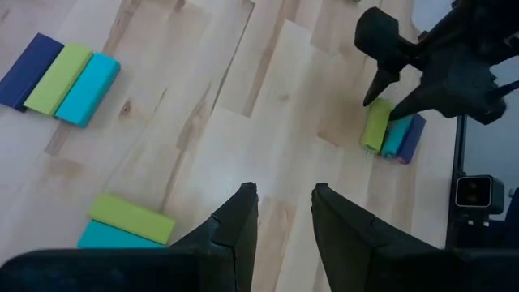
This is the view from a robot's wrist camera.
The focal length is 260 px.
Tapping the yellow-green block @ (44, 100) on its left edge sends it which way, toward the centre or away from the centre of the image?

toward the centre

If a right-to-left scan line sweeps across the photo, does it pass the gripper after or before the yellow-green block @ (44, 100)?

before

